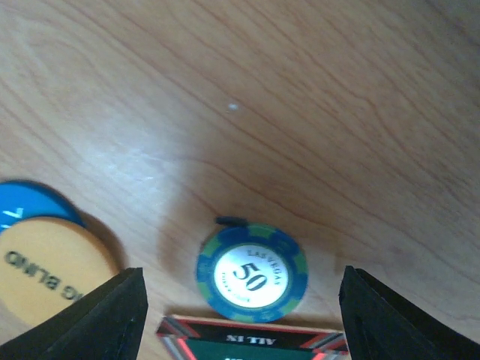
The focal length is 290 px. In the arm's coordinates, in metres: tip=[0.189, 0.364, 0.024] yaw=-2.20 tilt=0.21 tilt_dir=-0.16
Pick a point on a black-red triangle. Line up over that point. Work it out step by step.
Black-red triangle: at (251, 340)
Going straight down, the gripper lands at: (245, 269)
Offset right in the picture ≈ 0.003 m
Offset up in the picture ≈ -0.031 m
Picture right, in the arm's axes = (cos(yaw), sin(yaw)) = (cos(-2.20), sin(-2.20)) = (-0.589, -0.808)
Picture up, in the arm's axes = (-sin(yaw), cos(yaw)) = (0.808, -0.589)
Move = offset right * picture right + offset up * picture up = 0.003 * (-0.589, -0.808) + (-0.031) * (0.808, -0.589) = (-0.027, 0.016) m
Goal = tip + move = (0.189, 0.364) + (-0.027, 0.016) = (0.162, 0.380) m
Length of the move = sqrt((-0.027)^2 + 0.016^2) = 0.031 m
Lined up to begin with (within 0.02 m)? 0.031 >= 0.02, so no
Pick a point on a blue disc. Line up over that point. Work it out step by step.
Blue disc: at (30, 196)
Going straight down, the gripper lands at: (245, 269)
Offset right in the picture ≈ -0.076 m
Offset up in the picture ≈ 0.025 m
Picture right, in the arm's axes = (cos(yaw), sin(yaw)) = (cos(-2.20), sin(-2.20)) = (-0.589, -0.808)
Picture up, in the arm's axes = (-sin(yaw), cos(yaw)) = (0.808, -0.589)
Move = offset right * picture right + offset up * picture up = -0.076 * (-0.589, -0.808) + 0.025 * (0.808, -0.589) = (0.065, 0.047) m
Goal = tip + move = (0.189, 0.364) + (0.065, 0.047) = (0.254, 0.411) m
Length of the move = sqrt(0.065^2 + 0.047^2) = 0.080 m
Lined up to begin with (within 0.02 m)? 0.080 >= 0.02, so no
